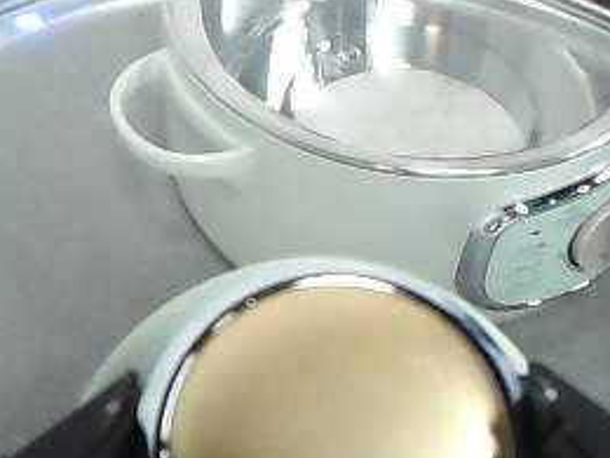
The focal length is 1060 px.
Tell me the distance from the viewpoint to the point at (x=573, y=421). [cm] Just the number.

11.2

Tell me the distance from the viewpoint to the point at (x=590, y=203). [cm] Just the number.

41.8

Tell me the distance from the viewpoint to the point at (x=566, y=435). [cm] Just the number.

10.9

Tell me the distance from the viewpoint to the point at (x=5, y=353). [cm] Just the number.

50.6

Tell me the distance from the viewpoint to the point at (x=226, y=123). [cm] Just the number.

42.1

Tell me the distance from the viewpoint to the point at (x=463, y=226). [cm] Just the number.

41.7

